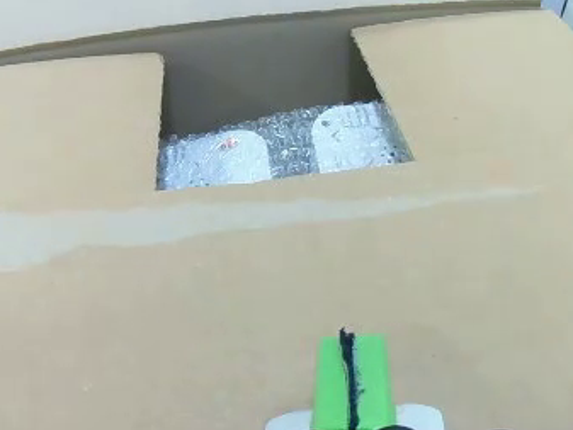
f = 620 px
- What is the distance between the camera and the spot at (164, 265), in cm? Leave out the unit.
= 19.7
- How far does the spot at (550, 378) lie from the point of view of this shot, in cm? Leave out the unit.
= 16.2
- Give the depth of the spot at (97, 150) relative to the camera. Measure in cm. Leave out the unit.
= 24.4
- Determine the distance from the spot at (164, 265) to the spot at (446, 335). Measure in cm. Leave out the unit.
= 9.1
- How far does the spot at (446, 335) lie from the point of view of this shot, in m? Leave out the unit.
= 0.174
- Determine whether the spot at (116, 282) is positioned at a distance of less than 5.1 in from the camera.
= No
